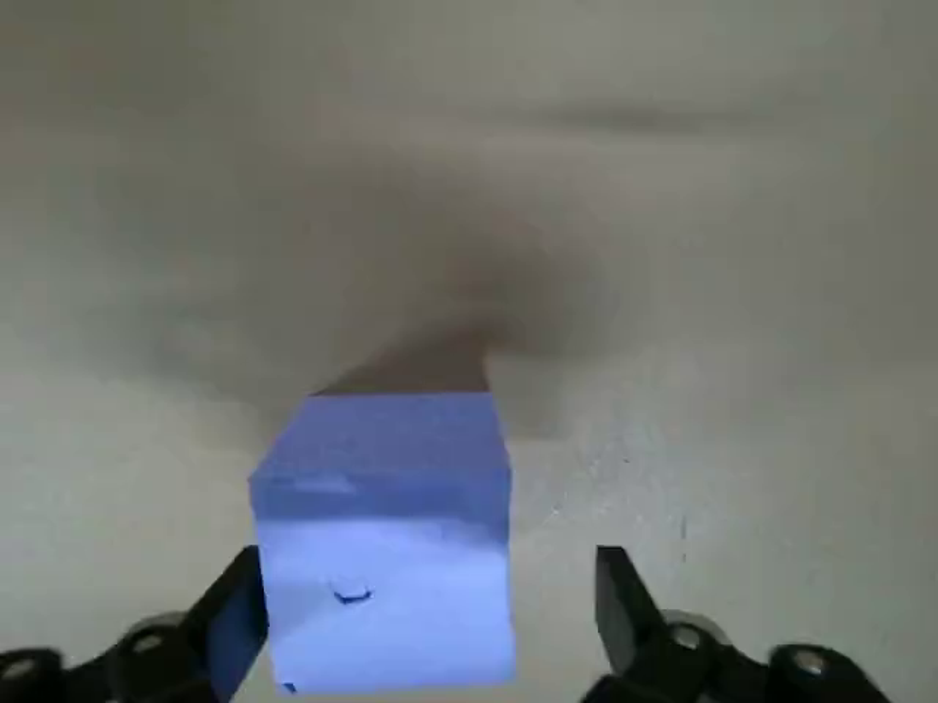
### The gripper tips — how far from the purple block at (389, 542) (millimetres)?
Close to 35 mm.

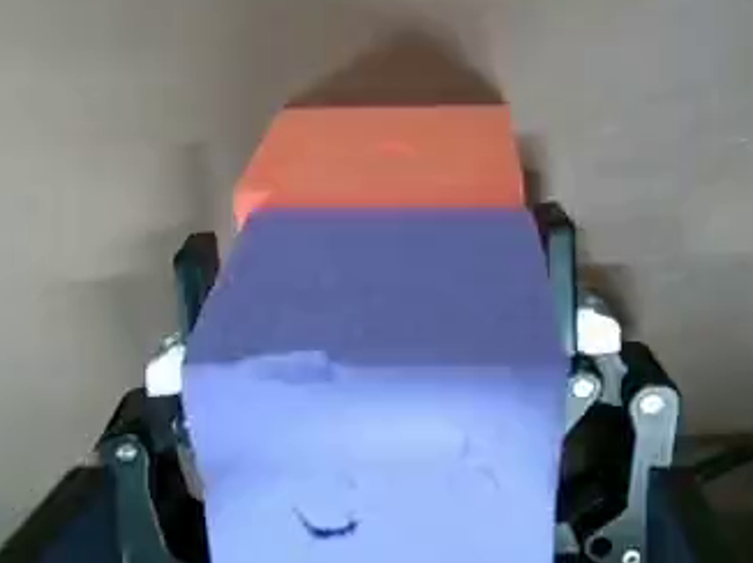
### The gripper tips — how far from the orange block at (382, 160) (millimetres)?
Close to 72 mm.

